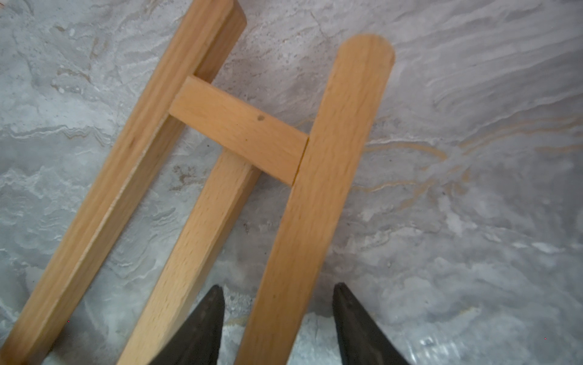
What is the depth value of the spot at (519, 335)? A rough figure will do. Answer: Around 3 in.
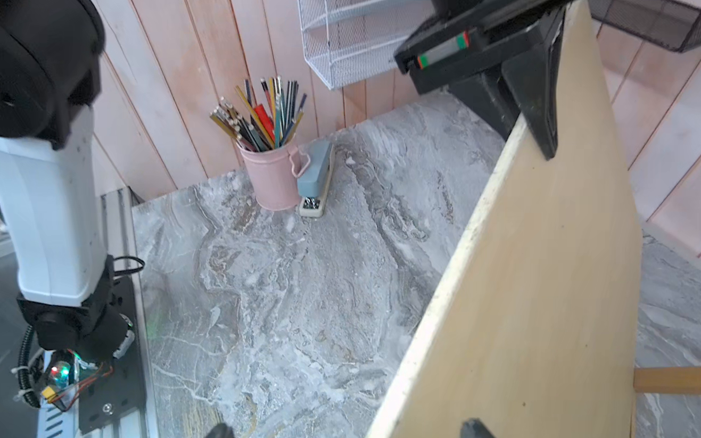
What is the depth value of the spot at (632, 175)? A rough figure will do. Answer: Around 23 in.
